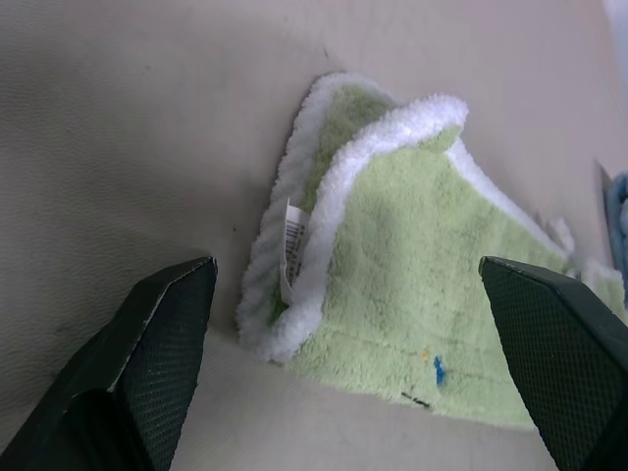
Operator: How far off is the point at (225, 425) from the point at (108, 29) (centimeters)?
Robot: 10.0
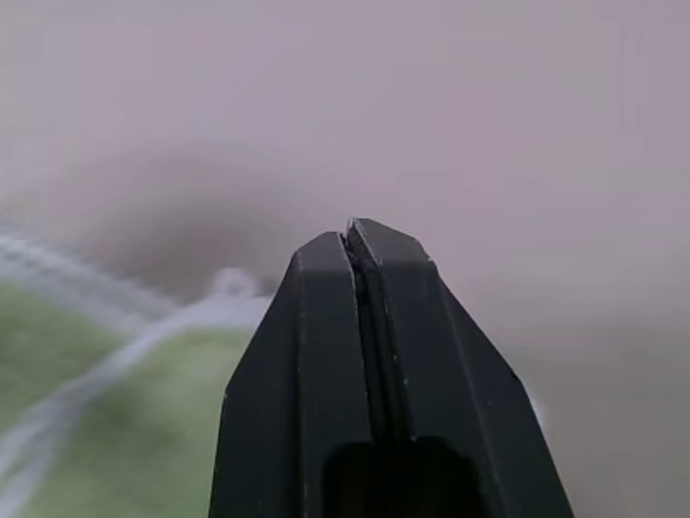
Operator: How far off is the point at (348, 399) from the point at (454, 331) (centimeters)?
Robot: 1.5
